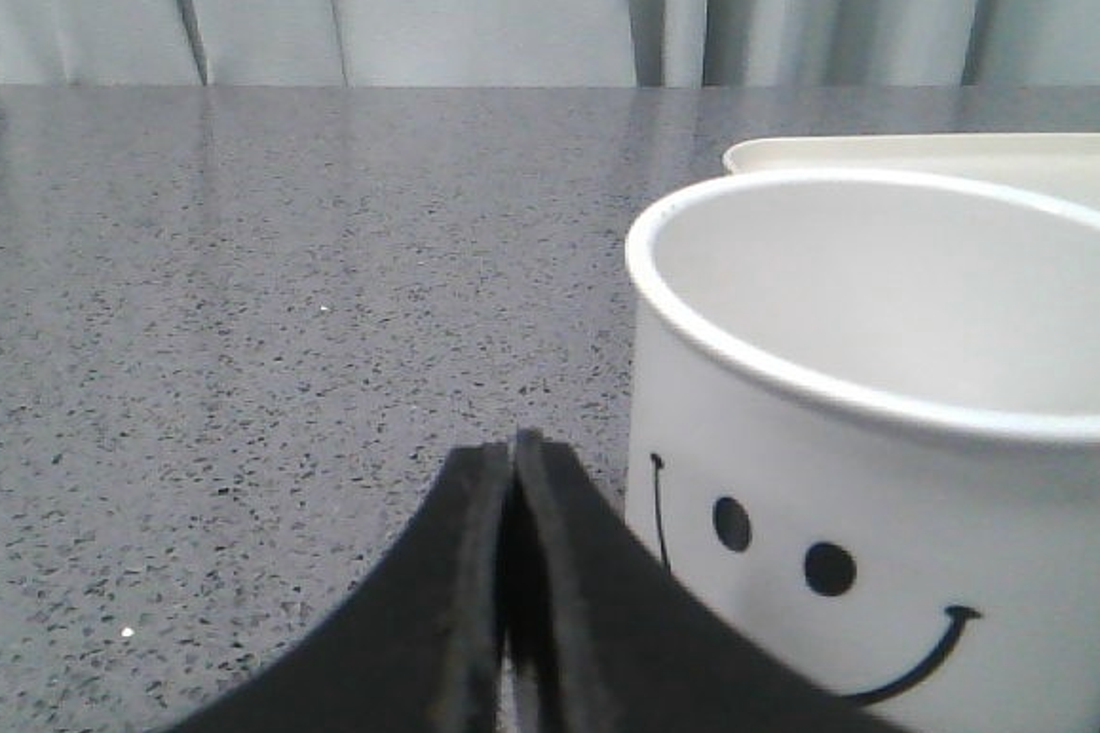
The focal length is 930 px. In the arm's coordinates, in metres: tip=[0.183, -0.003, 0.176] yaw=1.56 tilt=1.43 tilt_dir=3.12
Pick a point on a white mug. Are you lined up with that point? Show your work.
White mug: pixel (869, 506)
Spot straight below the gripper: below the image
Gap right in the image ≈ 0.047 m
Gap up in the image ≈ 0.008 m
Image right, in the arm's axes = (cos(yaw), sin(yaw)) = (cos(1.56), sin(1.56)) = (0.011, 1.000)
Image up, in the arm's axes = (-sin(yaw), cos(yaw)) = (-1.000, 0.011)
Move = gap right × image right + gap up × image up = 0.047 × (0.011, 1.000) + 0.008 × (-1.000, 0.011) = (-0.007, 0.047) m
New position = tip + move = (0.183, -0.003) + (-0.007, 0.047) = (0.176, 0.044) m
Distance to move = √((-0.007)² + 0.047²) = 0.048 m
Lined up (within 0.02 m)? 0.048 ≥ 0.02, so no
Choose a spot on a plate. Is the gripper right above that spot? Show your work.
Plate: pixel (926, 156)
Spot straight below the gripper: below the image
Gap right in the image ≈ 0.209 m
Gap up in the image ≈ 0.341 m
Image right, in the arm's axes = (cos(yaw), sin(yaw)) = (cos(1.56), sin(1.56)) = (0.011, 1.000)
Image up, in the arm's axes = (-sin(yaw), cos(yaw)) = (-1.000, 0.011)
Move = gap right × image right + gap up × image up = 0.209 × (0.011, 1.000) + 0.341 × (-1.000, 0.011) = (-0.339, 0.213) m
New position = tip + move = (0.183, -0.003) + (-0.339, 0.213) = (-0.156, 0.210) m
Distance to move = √((-0.339)² + 0.213²) = 0.400 m
Lined up (within 0.02 m)? 0.400 ≥ 0.02, so no
